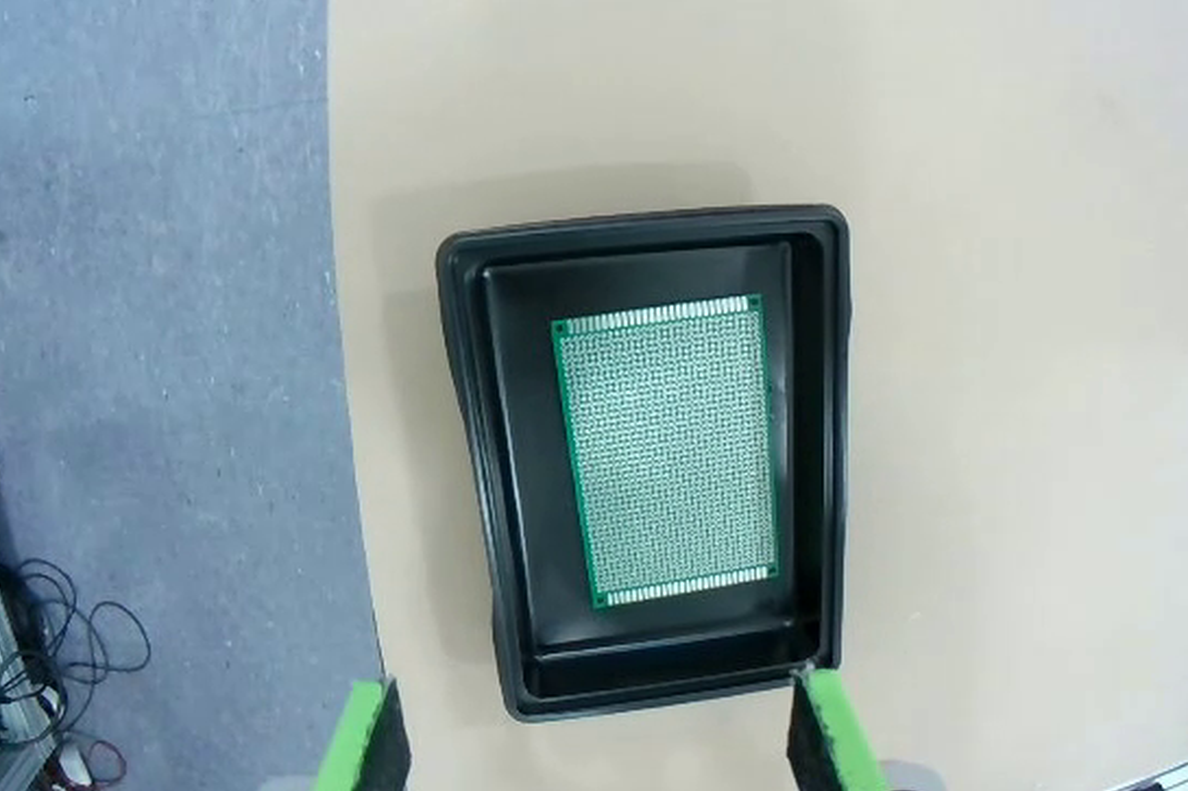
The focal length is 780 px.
width of the black ESD tray in scene - 5.2 inches
the black ESD tray depth from viewpoint - 12.6 inches
